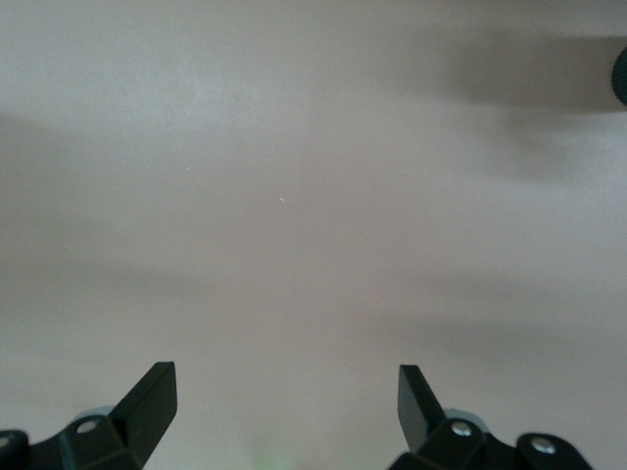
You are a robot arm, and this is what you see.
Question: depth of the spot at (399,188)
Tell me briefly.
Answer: 56.0 cm or so.

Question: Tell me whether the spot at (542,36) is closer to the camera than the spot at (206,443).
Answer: Yes.

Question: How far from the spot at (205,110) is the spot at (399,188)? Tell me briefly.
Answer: Roughly 30.9 cm.

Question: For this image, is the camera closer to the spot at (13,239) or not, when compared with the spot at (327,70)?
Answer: No.

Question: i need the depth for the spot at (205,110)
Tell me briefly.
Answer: Its depth is about 55.9 cm.

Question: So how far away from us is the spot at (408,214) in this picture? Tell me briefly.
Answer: Approximately 56.6 cm.

